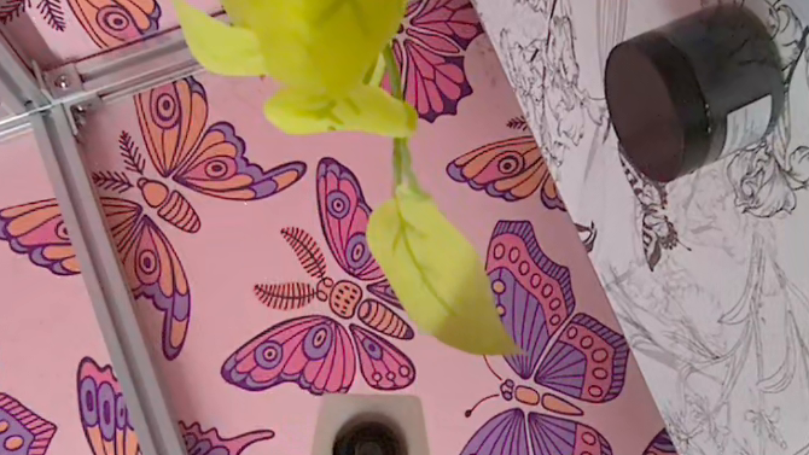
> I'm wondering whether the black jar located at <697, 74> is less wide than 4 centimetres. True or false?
False.
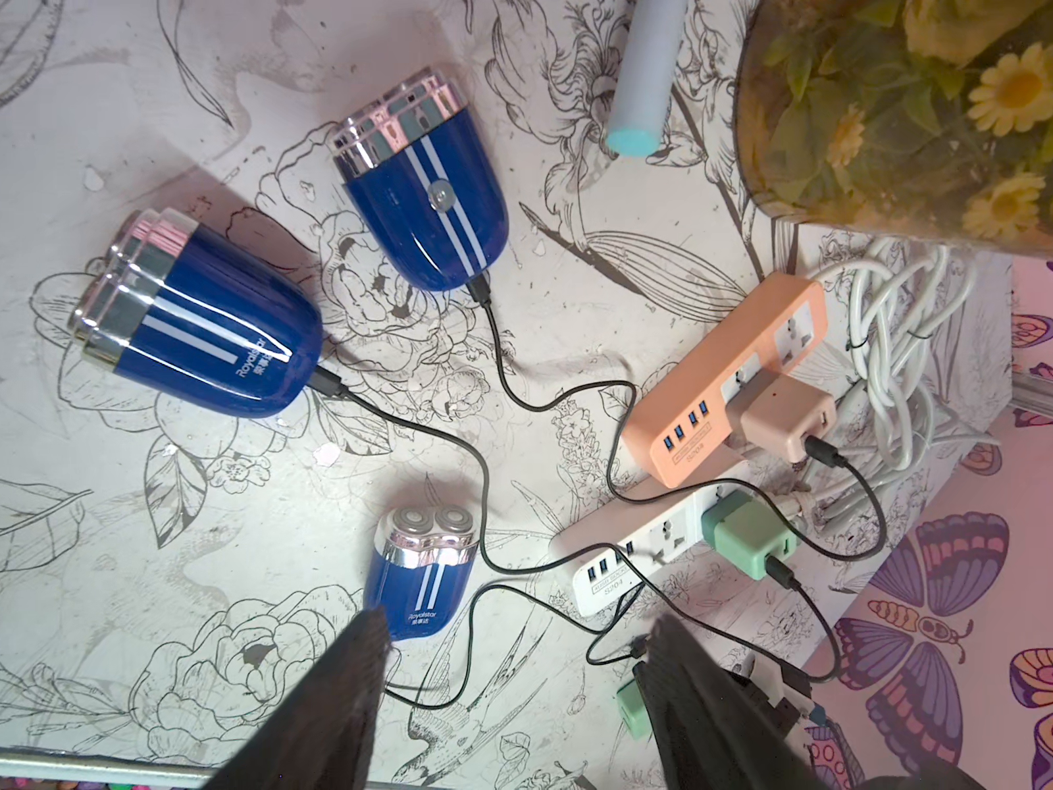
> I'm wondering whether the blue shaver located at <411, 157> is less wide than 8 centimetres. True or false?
True.
